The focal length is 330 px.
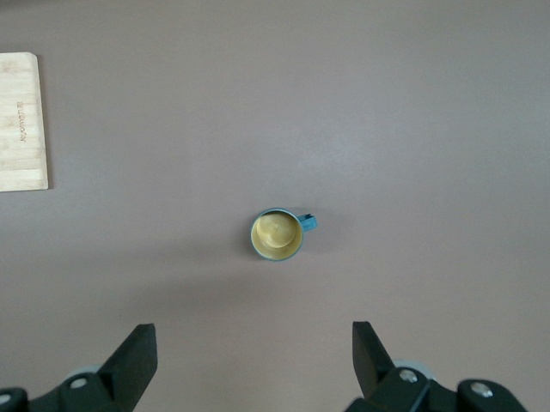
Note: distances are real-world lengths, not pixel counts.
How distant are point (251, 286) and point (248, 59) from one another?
407 millimetres

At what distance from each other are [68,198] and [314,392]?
58.0 centimetres

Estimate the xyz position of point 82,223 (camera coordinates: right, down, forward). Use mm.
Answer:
(-355, 30, 603)

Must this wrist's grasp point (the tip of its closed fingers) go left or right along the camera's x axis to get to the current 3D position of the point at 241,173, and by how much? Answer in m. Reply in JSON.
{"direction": "left", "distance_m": 0.054}

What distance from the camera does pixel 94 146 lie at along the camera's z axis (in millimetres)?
596

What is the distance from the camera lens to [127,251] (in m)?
0.61

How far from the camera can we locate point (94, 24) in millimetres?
584

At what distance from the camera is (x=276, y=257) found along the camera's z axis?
576 millimetres

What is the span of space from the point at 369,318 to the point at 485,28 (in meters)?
0.56

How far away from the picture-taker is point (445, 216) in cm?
60.1

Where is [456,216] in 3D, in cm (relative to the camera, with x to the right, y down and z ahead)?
(32.7, 1.7, 60.1)

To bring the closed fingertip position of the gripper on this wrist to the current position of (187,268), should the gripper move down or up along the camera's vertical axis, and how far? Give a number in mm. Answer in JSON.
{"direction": "down", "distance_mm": 52}

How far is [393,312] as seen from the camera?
0.61m

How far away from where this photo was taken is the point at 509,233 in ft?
1.98

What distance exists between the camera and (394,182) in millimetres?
598

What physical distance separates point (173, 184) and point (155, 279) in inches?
7.02

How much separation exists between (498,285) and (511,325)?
0.08 metres

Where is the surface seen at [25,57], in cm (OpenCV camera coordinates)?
(-44.0, -26.3, 57.7)

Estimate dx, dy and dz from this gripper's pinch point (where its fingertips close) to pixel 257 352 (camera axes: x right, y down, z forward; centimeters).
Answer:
(-2.6, 21.0, 45.2)

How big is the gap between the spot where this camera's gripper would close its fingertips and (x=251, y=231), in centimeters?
40.9

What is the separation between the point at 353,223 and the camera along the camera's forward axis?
60.3 cm

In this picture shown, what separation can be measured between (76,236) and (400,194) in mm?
597
